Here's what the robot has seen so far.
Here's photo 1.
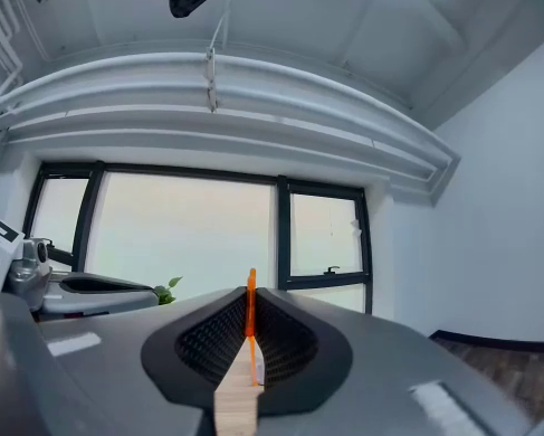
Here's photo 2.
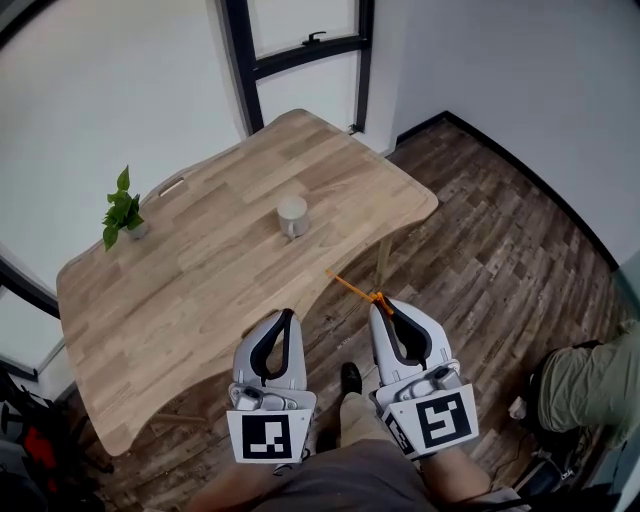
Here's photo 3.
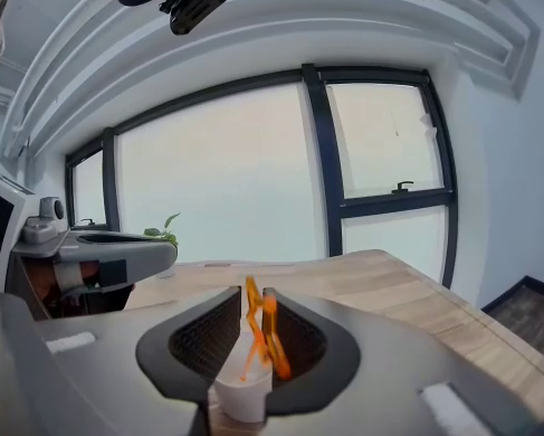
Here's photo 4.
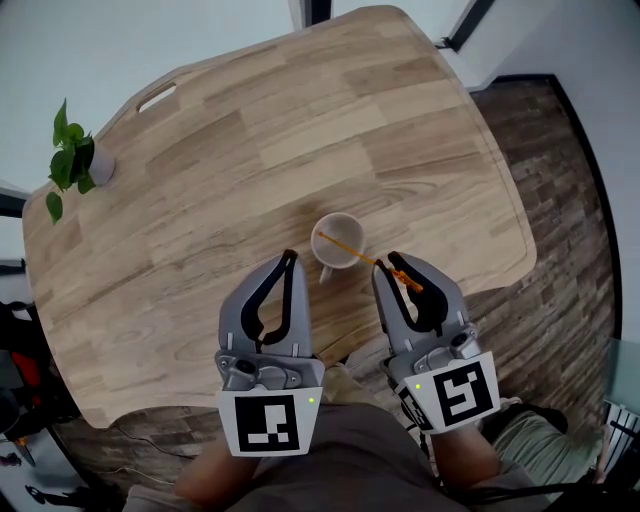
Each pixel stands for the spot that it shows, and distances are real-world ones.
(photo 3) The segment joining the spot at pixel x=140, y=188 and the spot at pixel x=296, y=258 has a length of 124 cm.
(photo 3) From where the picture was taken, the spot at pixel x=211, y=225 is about 102 cm away.
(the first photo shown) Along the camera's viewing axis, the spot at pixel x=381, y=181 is 143 cm out.
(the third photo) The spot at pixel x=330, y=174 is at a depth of 85 cm.
